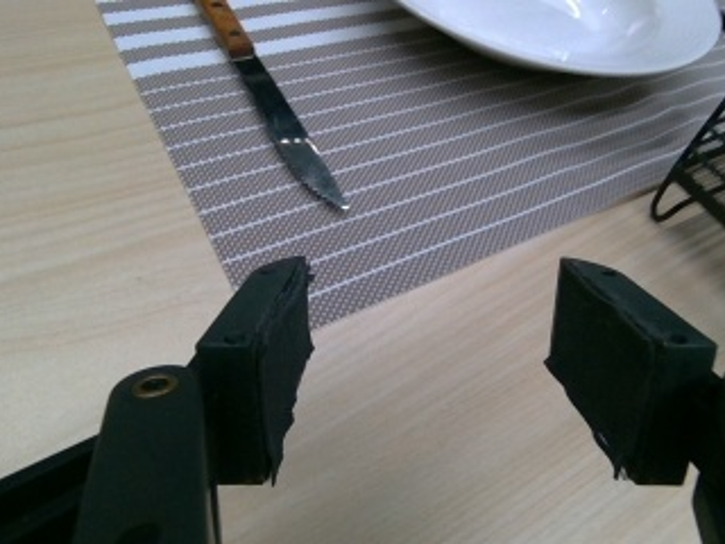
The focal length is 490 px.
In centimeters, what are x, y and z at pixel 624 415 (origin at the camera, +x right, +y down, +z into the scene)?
(4.1, 2.3, 7.5)

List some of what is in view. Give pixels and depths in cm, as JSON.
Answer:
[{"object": "knife", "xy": [273, 105], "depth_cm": 22.8}]

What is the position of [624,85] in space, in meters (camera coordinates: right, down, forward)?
(0.151, -0.108, 0.273)

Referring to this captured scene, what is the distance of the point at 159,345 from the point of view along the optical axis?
160mm

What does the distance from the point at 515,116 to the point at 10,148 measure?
22.3 cm

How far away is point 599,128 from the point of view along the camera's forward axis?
0.814 ft

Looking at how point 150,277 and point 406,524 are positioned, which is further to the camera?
point 150,277

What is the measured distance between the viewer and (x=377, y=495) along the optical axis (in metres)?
0.140

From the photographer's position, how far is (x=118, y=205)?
0.624 feet

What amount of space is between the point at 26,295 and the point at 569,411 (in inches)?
7.18

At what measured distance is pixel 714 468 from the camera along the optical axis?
0.209ft

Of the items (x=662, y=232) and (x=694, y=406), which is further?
(x=662, y=232)

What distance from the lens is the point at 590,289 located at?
3.35 inches

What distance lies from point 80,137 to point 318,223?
0.348ft

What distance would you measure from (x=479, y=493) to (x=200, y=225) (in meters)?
0.134

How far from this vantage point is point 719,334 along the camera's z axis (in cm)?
18.3

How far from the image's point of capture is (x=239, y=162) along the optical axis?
0.208m

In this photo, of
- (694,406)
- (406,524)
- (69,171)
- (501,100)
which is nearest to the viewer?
(694,406)
